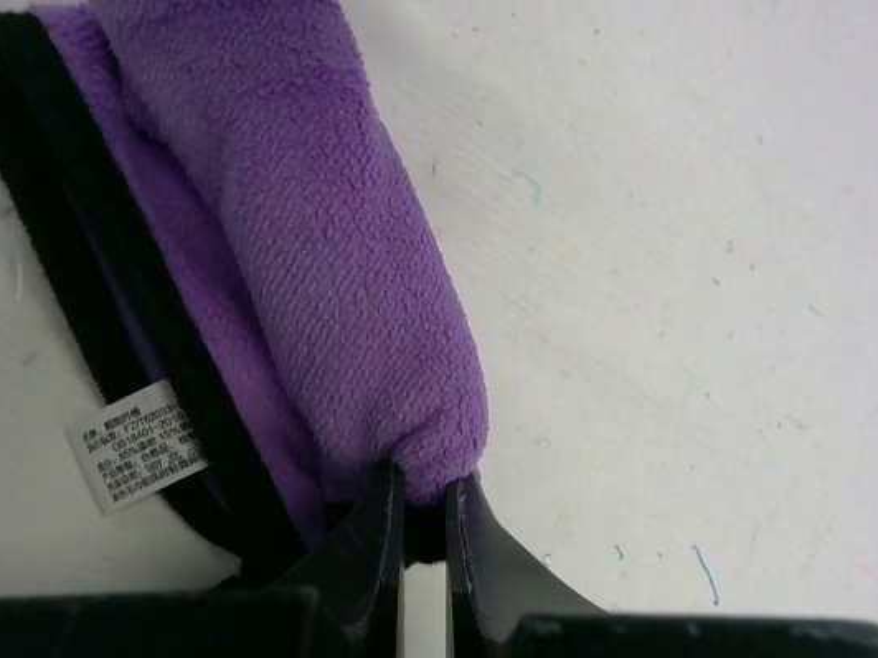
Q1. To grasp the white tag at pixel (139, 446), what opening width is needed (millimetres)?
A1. about 24 millimetres

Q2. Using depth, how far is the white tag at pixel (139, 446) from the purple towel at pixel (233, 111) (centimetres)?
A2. about 7.5 centimetres

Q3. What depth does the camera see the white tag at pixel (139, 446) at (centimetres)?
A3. about 14.2 centimetres

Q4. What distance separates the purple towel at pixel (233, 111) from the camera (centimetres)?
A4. about 13.6 centimetres

